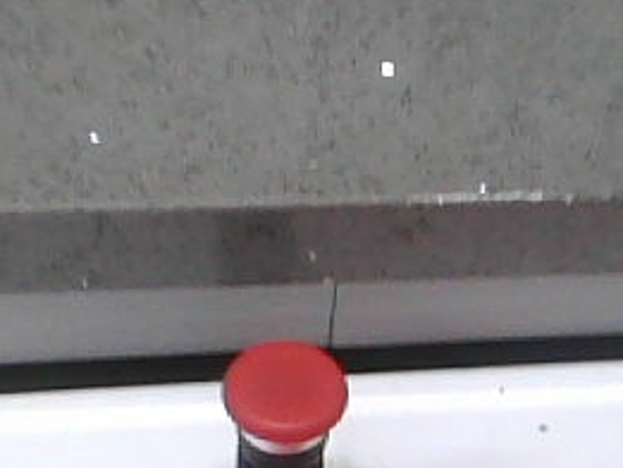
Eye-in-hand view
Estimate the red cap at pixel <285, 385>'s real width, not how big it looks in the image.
about 0.037 meters
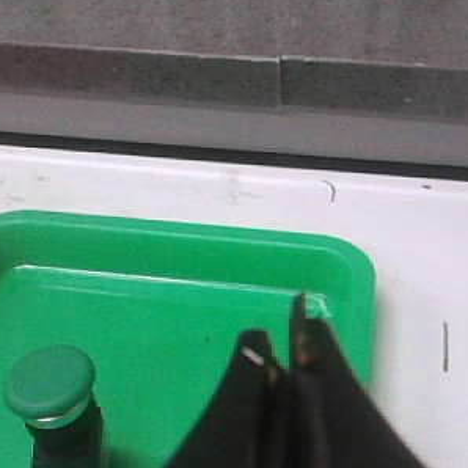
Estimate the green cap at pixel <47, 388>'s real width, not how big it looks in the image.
about 0.035 meters
